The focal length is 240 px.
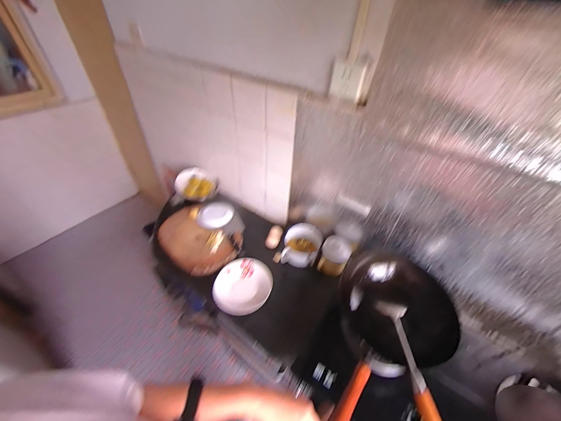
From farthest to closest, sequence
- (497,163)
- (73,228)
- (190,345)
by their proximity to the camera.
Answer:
(73,228) → (190,345) → (497,163)

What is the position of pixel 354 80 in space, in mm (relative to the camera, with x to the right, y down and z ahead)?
(184, -325, 596)

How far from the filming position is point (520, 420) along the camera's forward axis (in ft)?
1.909

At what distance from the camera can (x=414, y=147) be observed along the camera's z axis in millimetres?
597

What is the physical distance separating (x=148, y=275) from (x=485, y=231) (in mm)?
1759

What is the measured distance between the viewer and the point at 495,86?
0.469 metres

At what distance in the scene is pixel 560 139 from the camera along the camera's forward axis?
1.487 feet

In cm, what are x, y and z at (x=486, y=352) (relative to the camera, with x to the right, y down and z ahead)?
(69.1, 47.8, 79.8)

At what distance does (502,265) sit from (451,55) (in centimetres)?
54.4

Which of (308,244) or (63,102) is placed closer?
(308,244)

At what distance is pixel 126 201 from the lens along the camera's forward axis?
2131 millimetres

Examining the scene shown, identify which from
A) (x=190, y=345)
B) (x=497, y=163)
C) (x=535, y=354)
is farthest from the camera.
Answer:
(x=190, y=345)

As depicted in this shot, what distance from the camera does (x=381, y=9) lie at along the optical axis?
0.504m

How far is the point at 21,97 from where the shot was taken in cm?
151.2

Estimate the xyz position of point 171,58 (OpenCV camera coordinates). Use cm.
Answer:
(-49.7, -69.3, 108.1)

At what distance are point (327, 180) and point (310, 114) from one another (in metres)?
0.228

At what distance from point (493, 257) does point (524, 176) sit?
241mm

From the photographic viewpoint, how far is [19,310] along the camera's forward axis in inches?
48.44

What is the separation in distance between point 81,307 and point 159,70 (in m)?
1.445

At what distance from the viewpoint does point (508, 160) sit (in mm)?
505

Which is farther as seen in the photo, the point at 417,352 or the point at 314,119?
the point at 314,119

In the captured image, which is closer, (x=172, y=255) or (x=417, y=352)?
(x=417, y=352)

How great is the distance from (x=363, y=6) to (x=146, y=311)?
1.755 metres
